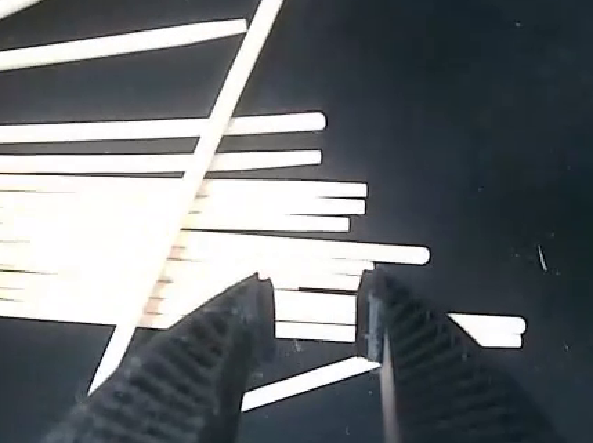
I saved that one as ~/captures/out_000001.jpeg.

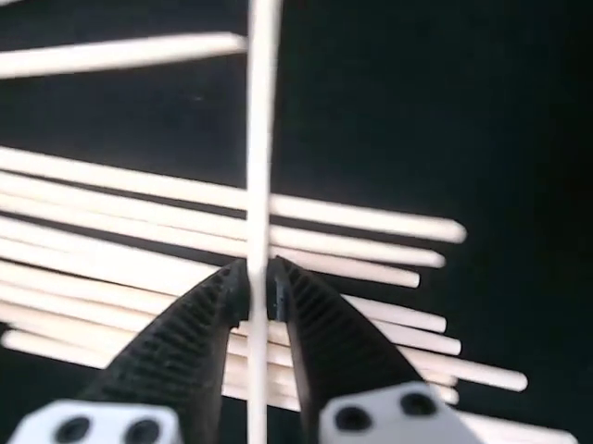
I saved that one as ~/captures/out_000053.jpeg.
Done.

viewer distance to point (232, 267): 0.12 m
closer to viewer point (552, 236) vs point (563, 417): point (552, 236)
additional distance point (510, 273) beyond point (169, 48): 0.02 m
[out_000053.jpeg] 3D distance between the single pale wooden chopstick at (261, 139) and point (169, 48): 0.03 m
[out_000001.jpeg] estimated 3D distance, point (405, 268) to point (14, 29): 0.15 m
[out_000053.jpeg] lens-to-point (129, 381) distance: 0.09 m
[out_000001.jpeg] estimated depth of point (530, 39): 0.19 m
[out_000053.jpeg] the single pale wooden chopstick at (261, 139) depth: 0.11 m
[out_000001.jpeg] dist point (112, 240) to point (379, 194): 0.09 m
